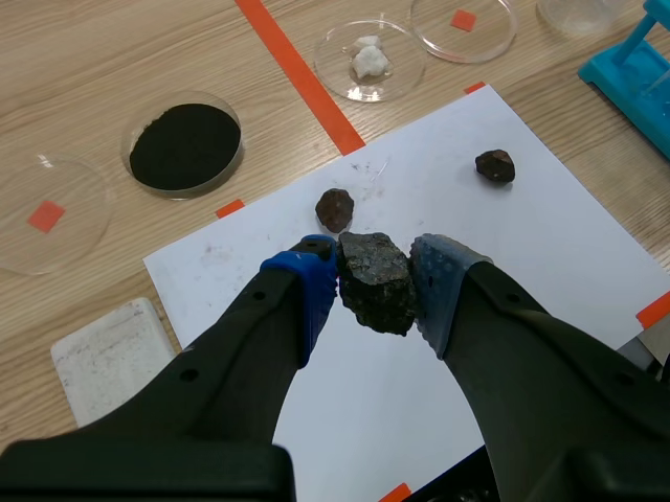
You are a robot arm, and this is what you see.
real distance the spot at pixel (644, 383) to the spot at pixel (85, 202) - 33.4 cm
empty dish (x, y) - (47, 214)
white block pixel - (110, 350)
white paper sheet position in the image - (419, 178)
